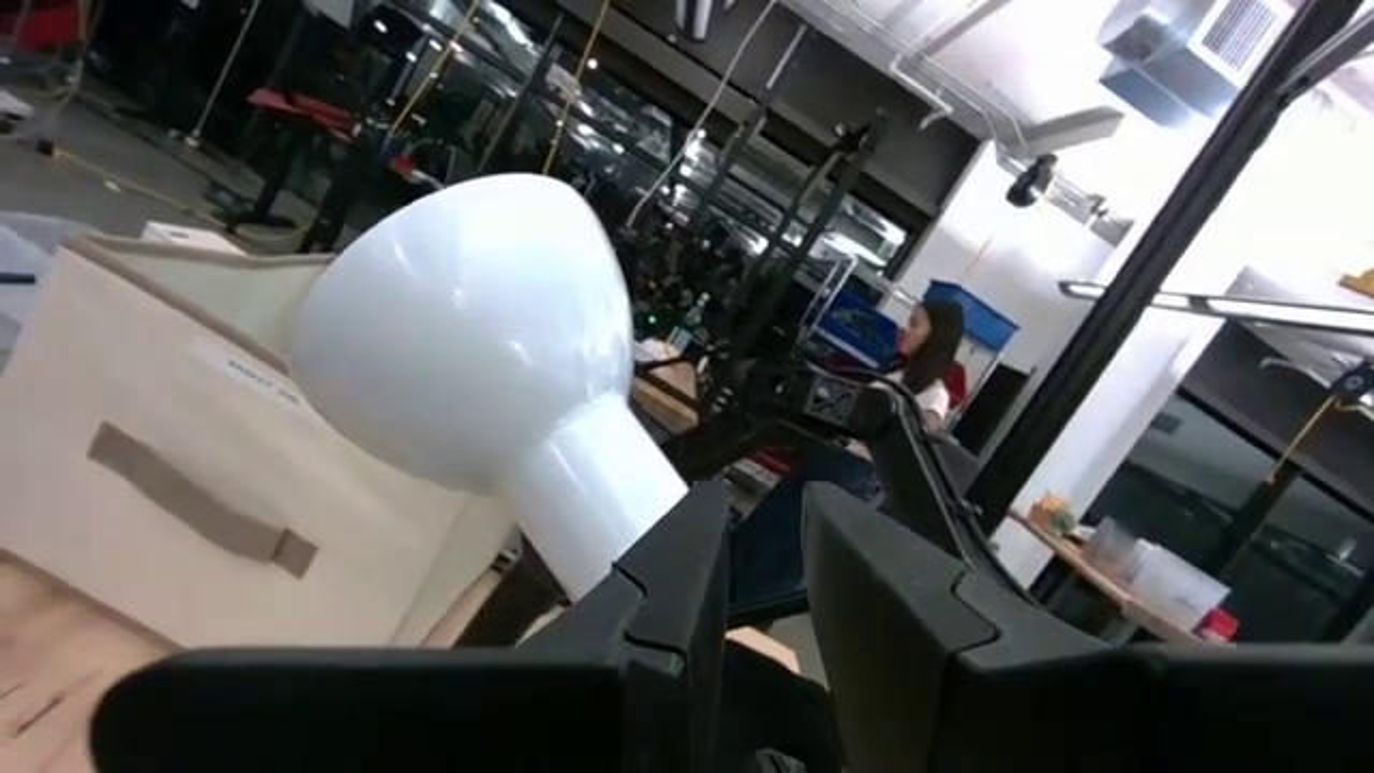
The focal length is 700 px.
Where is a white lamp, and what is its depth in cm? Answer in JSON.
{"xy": [464, 368], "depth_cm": 22.1}
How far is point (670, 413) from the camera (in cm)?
216.0
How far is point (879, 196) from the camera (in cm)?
541.7
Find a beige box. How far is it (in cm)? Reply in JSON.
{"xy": [202, 507], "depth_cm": 42.6}
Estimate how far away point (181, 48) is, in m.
4.539
